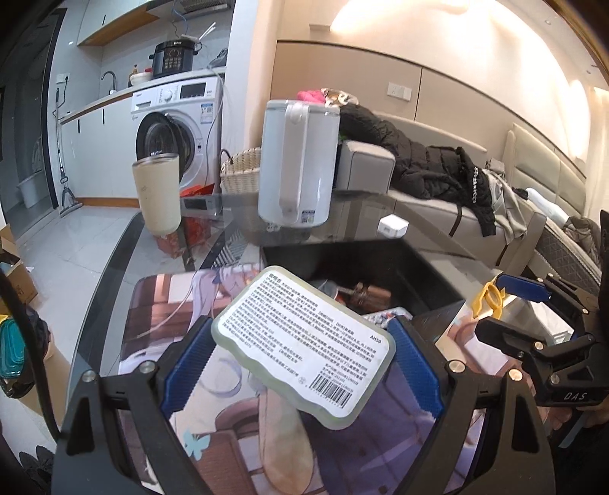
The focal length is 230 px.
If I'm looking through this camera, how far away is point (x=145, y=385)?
5.5 cm.
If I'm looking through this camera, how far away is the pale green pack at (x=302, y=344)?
9.6 cm.
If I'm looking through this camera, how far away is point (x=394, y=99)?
126.9 cm.
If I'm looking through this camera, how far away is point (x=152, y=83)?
85.1 cm.
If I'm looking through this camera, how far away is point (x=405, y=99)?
125.6 cm.
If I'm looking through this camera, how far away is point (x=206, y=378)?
17.2 cm.
